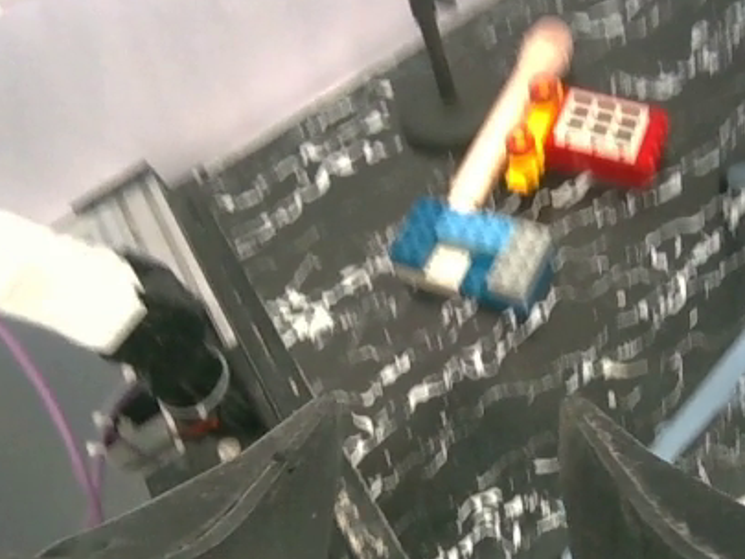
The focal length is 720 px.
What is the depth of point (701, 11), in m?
0.739
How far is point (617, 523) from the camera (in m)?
0.098
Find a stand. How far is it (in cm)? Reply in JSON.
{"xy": [440, 113], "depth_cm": 72.7}
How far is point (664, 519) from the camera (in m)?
0.084
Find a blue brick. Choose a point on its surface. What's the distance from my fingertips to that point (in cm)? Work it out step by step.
Where the fingertips would meet: pixel (448, 417), depth ≈ 14.9 cm
Blue brick: pixel (481, 232), depth ≈ 61.5 cm
Forward = object depth - fingertip depth = 61.5 - 14.9 = 46.6 cm
Right of the fingertips ≈ 2.3 cm
Down from the fingertips ≈ -9.5 cm
Total distance = sqrt(forward^2 + right^2 + down^2) = sqrt(46.6^2 + 2.3^2 + (-9.5)^2) = 47.6 cm
